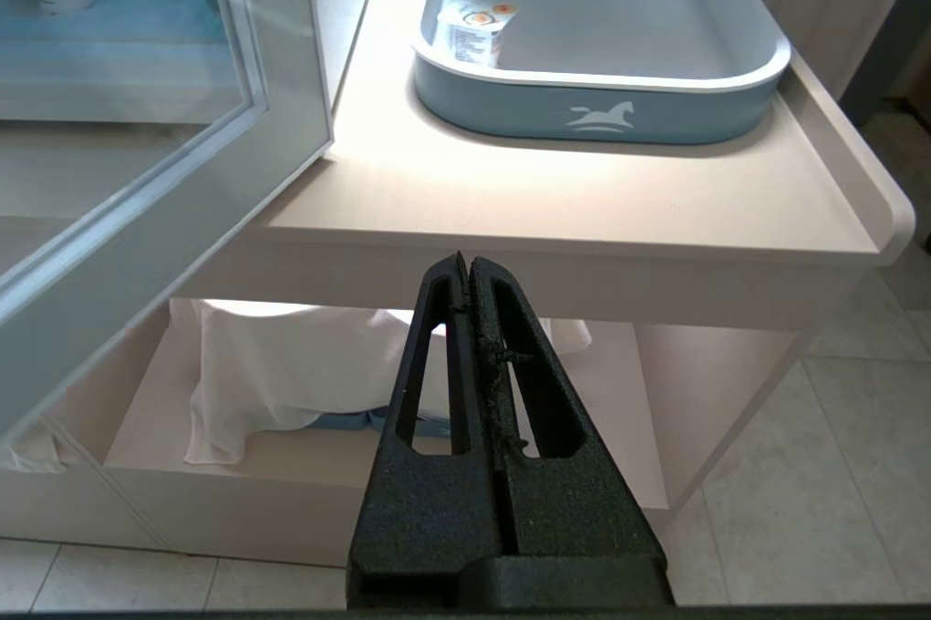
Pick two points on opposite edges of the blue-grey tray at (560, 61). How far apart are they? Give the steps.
True size ≈ 32.2 cm
Edges: (417, 61), (789, 61)
Size in pixels = 789 - 417 = 372 px
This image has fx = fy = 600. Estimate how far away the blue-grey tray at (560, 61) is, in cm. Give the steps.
Distance from the camera = focal length · true size / size in pixels = 600 · 32.2 / 372 = 51.9 cm
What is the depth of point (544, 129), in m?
0.524
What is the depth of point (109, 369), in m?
0.876
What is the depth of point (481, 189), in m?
0.486
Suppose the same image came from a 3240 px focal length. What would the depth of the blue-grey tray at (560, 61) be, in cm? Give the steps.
Distance from the camera = focal length · true size / size in pixels = 3240 · 32.2 / 372 = 280.5 cm
